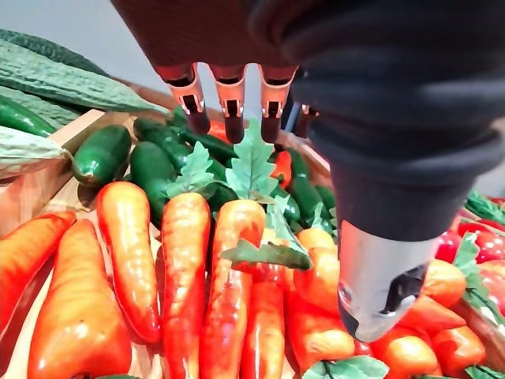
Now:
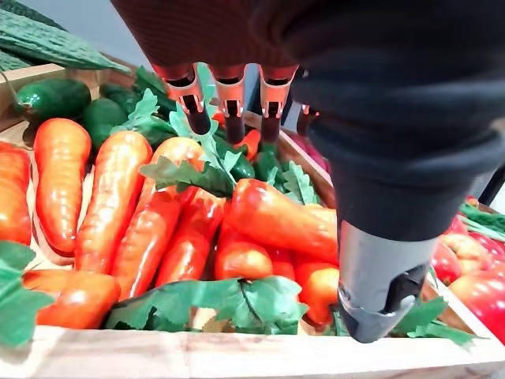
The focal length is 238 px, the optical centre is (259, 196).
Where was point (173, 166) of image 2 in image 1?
[251, 247]
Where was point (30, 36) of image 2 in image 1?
[70, 85]
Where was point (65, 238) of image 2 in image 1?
[151, 329]
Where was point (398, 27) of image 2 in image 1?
on the gripper
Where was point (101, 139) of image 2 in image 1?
[157, 197]
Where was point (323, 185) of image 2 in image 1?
hidden
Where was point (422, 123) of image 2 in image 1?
on the gripper
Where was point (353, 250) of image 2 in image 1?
on the gripper
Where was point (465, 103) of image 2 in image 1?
on the gripper
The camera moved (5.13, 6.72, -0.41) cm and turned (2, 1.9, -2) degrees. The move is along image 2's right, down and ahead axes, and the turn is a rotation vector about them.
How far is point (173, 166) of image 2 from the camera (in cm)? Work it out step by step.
Same point in image 1: (251, 247)
Lens distortion: small
Corrected for the turn = (251, 247) rotated by (-2, -1.9, 2) degrees = (241, 255)
Disparity in y = 255 - 166 = 89 px
Pixels from centre = 255 - 196 = 59 px
Depth = (focal length * move down - pixels from centre * move ahead) / disparity = (238 * 6.72 - 59 * (-0.41)) / 89 = (1599.36 - (-24.19)) / 89 = 1623.55 / 89 = 18.2 cm
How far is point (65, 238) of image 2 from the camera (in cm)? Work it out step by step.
Same point in image 1: (151, 329)
Lens distortion: small
Corrected for the turn = (151, 329) rotated by (-2, -1.9, 2) degrees = (134, 338)
Disparity in y = 338 - 238 = 100 px
Pixels from centre = 338 - 196 = 142 px
Depth = (focal length * move down - pixels from centre * move ahead) / disparity = (238 * 6.72 - 142 * (-0.41)) / 100 = (1599.36 - (-58.22)) / 100 = 1657.58 / 100 = 16.6 cm
